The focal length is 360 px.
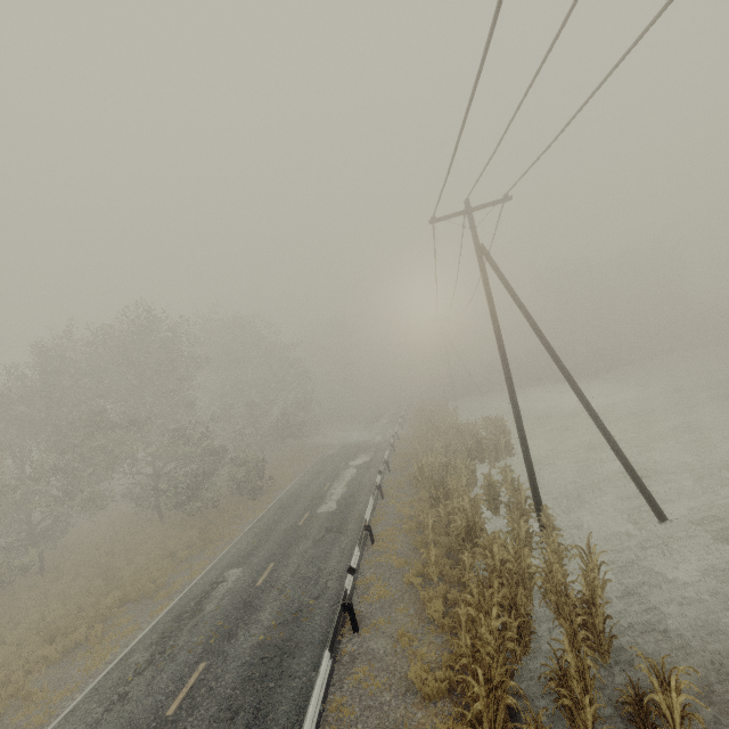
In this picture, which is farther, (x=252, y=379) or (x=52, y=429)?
(x=252, y=379)

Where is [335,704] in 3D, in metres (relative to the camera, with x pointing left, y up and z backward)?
(0.64, -7.46, -8.00)

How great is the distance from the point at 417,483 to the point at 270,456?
2803 cm

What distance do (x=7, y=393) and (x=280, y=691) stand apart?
22.5 m

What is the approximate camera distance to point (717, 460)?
632 inches

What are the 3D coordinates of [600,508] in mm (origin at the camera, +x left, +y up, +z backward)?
(-9331, -5689, -14391)

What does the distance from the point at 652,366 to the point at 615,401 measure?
1741cm

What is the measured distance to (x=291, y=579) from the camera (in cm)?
1359

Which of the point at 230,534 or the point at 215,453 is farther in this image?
the point at 215,453

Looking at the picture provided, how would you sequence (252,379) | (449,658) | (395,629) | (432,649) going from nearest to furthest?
(449,658) → (432,649) → (395,629) → (252,379)

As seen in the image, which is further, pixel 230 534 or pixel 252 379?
pixel 252 379

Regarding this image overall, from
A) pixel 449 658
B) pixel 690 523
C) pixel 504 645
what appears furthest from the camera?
pixel 690 523

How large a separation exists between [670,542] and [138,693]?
1595 cm

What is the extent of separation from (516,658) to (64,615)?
18.2 metres

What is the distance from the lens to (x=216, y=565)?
654 inches

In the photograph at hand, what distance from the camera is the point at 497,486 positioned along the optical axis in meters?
15.4

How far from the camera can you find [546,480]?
1841 cm

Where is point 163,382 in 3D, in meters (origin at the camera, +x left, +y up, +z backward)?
(13.63, -1.20, -24.70)
